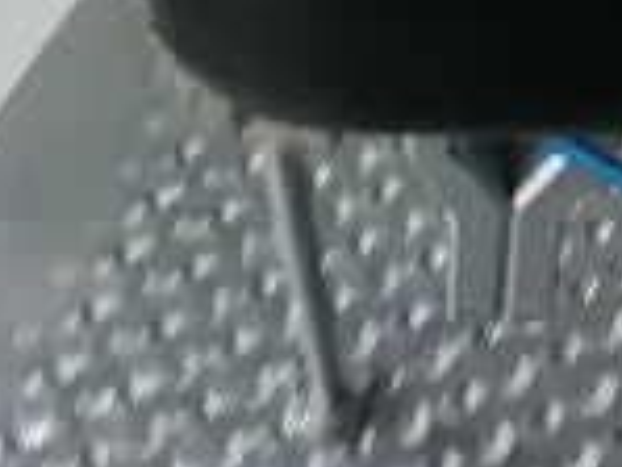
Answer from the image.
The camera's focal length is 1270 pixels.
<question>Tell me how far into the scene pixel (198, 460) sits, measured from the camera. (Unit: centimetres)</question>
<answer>30.2</answer>
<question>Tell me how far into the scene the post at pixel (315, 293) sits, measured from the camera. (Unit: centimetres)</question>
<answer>26.7</answer>
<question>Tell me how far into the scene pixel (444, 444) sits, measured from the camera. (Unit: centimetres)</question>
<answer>29.7</answer>
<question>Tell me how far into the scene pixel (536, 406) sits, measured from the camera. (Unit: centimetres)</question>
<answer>30.0</answer>
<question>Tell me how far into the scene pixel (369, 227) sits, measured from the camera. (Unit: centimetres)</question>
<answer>34.3</answer>
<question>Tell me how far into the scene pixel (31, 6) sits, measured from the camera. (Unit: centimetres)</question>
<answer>151.8</answer>
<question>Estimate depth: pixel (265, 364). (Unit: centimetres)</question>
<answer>31.8</answer>
